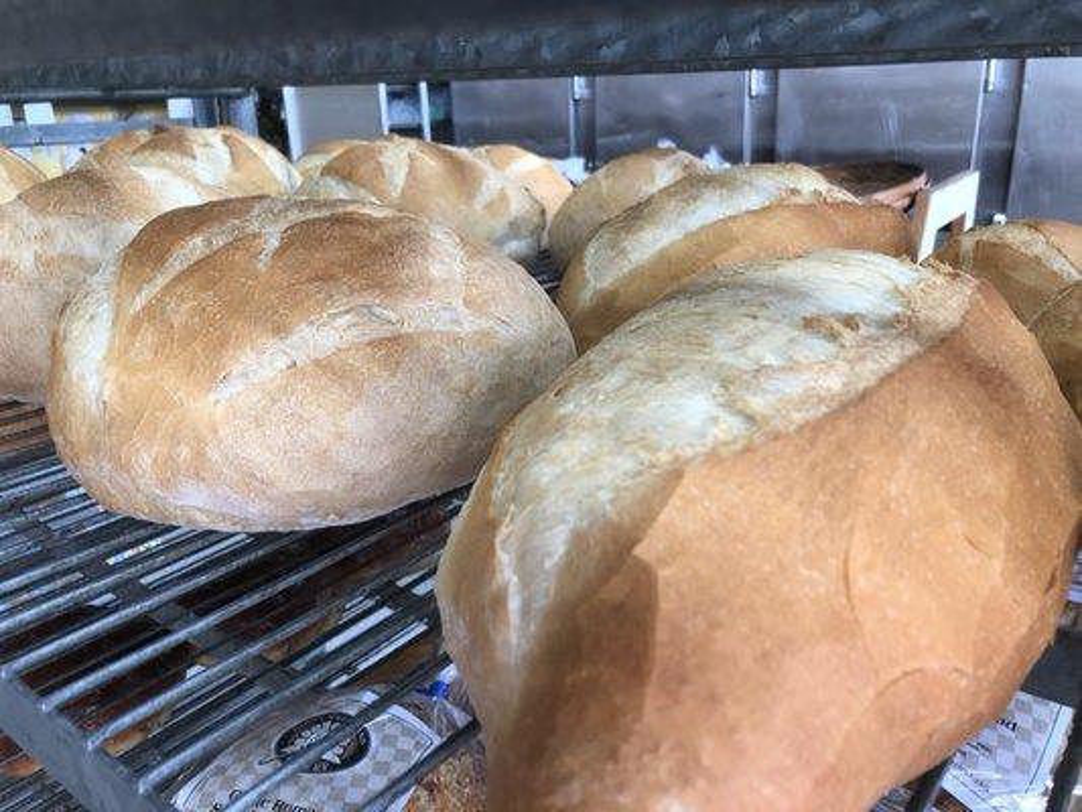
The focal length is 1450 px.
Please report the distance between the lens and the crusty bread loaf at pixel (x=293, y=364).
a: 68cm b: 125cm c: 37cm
a: 68cm
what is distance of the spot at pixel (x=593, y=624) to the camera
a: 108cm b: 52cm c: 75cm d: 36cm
b: 52cm
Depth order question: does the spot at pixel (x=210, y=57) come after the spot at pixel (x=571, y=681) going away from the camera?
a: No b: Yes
b: Yes
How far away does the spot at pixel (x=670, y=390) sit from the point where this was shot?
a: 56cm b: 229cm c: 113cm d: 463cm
a: 56cm
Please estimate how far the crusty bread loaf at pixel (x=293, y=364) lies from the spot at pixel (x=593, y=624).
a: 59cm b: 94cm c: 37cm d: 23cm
d: 23cm
